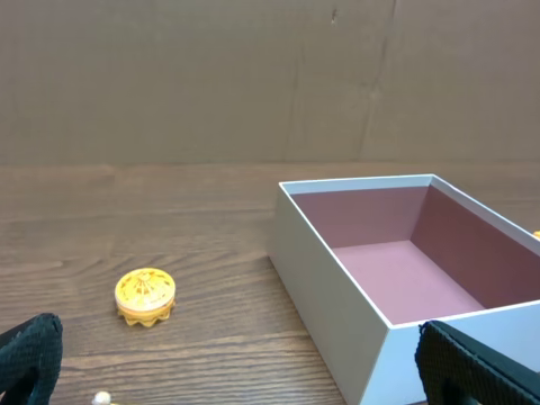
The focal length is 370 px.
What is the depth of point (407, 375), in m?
0.239
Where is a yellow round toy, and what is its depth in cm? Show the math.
Location: (146, 286)
Edge pixels: (115, 297), (173, 297)
Size in pixels = 173 - 115 = 58 px
True size ≈ 4.9 cm
Depth = focal length · true size / size in pixels = 370 · 4.9 / 58 = 31.3 cm
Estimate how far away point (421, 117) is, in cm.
66.0
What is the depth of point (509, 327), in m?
0.242
